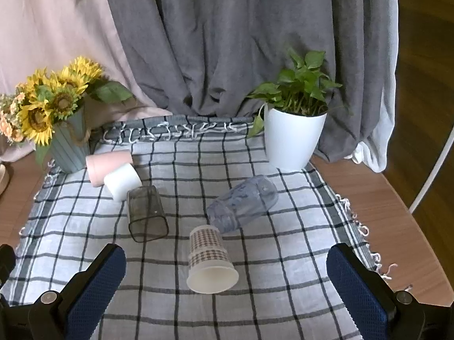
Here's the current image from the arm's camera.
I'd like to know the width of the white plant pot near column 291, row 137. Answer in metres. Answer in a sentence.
A grasp on the white plant pot near column 291, row 137 requires a jaw opening of about 0.118 m.

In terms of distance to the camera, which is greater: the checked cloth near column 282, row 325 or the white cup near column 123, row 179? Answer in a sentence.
Comparing the white cup near column 123, row 179 and the checked cloth near column 282, row 325, the more distant object is the white cup.

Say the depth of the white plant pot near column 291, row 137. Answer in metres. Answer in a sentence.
Measured from the camera, the white plant pot near column 291, row 137 is 0.495 m away.

